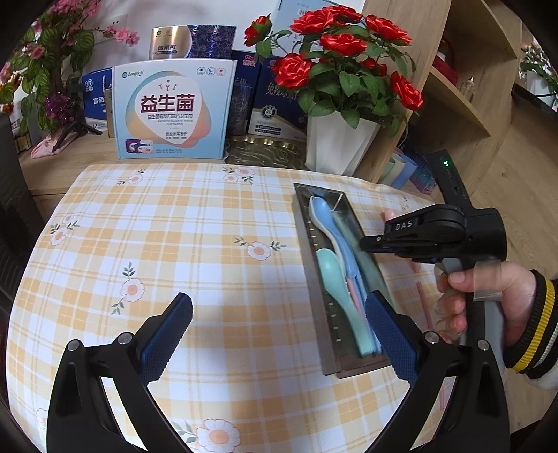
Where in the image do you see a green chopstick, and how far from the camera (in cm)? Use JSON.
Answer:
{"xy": [352, 237], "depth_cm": 31.0}

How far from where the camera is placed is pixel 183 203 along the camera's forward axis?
308mm

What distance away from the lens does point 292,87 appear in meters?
0.296

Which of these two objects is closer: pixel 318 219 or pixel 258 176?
pixel 318 219

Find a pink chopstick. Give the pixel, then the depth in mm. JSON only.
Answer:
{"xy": [423, 299], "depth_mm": 282}

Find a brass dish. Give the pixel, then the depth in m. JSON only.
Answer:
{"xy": [264, 153], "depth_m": 0.537}

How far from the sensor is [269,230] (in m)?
0.312

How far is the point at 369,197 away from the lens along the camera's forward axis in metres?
0.446

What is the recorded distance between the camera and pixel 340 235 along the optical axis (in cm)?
30.4

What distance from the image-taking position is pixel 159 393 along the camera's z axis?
13.2cm

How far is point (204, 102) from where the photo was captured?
36.4 cm

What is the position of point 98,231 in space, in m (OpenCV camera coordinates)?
(-0.255, 0.000, 0.228)

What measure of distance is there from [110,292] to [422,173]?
3.045 ft

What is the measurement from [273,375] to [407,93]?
43.6cm

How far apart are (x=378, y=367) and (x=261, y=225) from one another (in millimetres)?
241

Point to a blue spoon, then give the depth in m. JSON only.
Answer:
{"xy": [322, 212], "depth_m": 0.340}

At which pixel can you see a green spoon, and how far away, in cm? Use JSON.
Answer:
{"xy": [330, 268], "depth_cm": 26.4}

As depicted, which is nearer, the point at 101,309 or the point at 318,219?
the point at 101,309

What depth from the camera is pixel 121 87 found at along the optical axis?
0.278 meters

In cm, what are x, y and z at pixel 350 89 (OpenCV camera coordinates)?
(10.6, -20.7, 24.9)

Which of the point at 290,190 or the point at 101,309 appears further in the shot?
the point at 290,190

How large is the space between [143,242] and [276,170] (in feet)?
0.970

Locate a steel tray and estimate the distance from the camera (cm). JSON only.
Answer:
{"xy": [311, 258], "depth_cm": 24.2}
